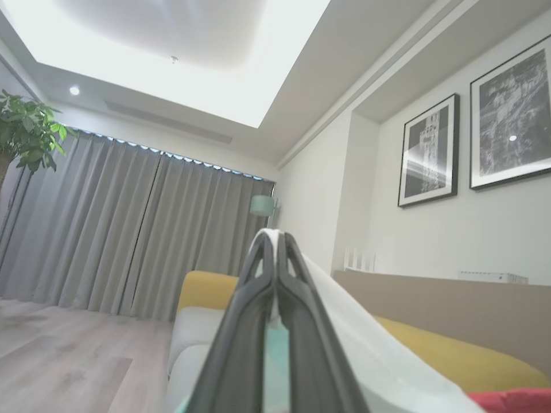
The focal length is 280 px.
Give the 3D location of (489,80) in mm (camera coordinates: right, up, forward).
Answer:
(1110, 656, 1448)

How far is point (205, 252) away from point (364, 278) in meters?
2.40

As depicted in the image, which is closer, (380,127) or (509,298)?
(509,298)

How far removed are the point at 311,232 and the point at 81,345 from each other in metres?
1.99

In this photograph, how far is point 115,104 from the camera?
10.713ft

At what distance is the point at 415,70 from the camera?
1785 mm

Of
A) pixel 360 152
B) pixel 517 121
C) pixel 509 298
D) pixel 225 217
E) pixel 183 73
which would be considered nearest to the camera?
pixel 509 298

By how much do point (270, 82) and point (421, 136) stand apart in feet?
4.53

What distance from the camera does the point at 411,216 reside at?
174.7 cm

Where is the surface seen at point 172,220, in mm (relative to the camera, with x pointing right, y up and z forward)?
(-1294, -177, 3492)

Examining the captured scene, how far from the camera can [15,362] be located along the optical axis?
149.8 cm

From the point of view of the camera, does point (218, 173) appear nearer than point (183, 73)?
No

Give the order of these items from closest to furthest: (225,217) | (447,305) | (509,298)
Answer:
(509,298) → (447,305) → (225,217)

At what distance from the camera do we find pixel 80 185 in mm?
3239

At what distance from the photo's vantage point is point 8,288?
2.81 m

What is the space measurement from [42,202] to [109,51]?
6.130ft

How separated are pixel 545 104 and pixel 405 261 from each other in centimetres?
100.1

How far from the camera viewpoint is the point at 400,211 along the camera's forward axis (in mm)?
1860

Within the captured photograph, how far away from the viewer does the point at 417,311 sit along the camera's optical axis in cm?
119.4

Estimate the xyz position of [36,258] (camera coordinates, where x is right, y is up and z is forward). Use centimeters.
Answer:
(-264.1, -57.1, 295.8)

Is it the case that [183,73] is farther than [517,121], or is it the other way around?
[183,73]

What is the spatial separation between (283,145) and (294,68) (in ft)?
4.13

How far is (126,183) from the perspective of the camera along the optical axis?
133.84 inches
